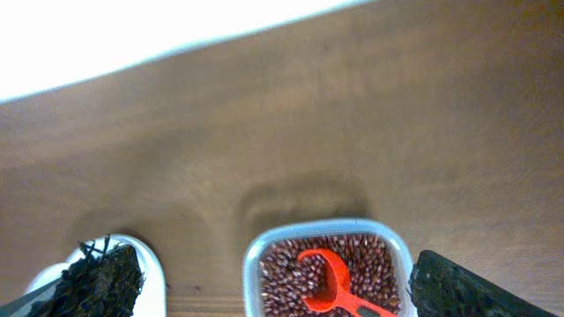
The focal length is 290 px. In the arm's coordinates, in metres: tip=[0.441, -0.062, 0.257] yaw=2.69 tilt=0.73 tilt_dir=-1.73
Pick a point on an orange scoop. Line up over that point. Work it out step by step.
Orange scoop: at (333, 296)
Going straight down, the gripper lands at: (332, 244)
Error right in the image ≈ 0.002 m
Error up in the image ≈ -0.047 m
Image right, in the arm's axes = (cos(yaw), sin(yaw)) = (cos(2.69), sin(2.69)) = (-0.900, 0.436)
Image up, in the arm's axes = (-sin(yaw), cos(yaw)) = (-0.436, -0.900)
Move = error right * image right + error up * image up = 0.002 * (-0.900, 0.436) + (-0.047) * (-0.436, -0.900) = (0.019, 0.043) m
Goal = tip + move = (0.441, -0.062) + (0.019, 0.043) = (0.460, -0.019) m
Distance to move = sqrt(0.019^2 + 0.043^2) = 0.047 m
Lined up before the move (within 0.02 m)? 0.047 >= 0.02, so no
